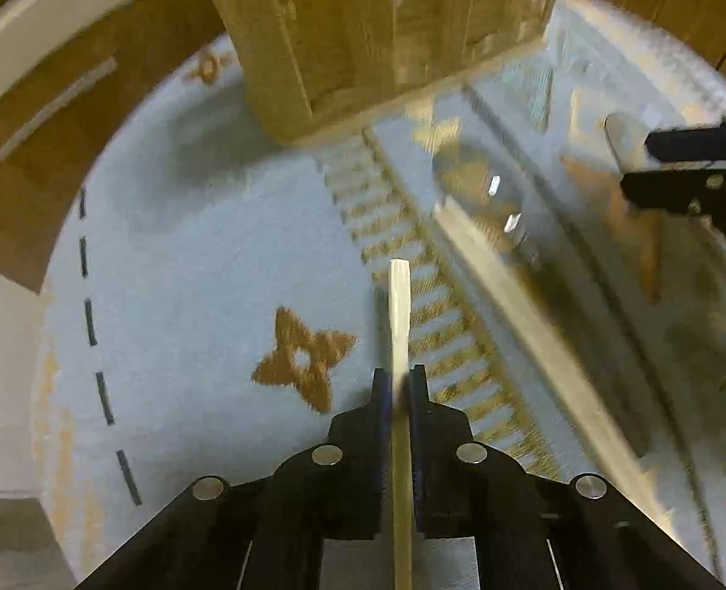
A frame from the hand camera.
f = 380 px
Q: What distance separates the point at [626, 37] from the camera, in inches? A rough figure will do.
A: From the lens, the point at [626, 37] is about 8in away.
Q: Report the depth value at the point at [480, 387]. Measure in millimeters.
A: The estimated depth of the point at [480, 387] from the camera is 138mm.
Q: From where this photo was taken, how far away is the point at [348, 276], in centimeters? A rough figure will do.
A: The point at [348, 276] appears at a camera distance of 16cm.
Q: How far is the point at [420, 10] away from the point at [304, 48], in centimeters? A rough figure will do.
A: The distance of the point at [420, 10] from the point at [304, 48] is about 5cm.
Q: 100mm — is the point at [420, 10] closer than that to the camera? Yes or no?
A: no
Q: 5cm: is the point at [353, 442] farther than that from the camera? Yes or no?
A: yes
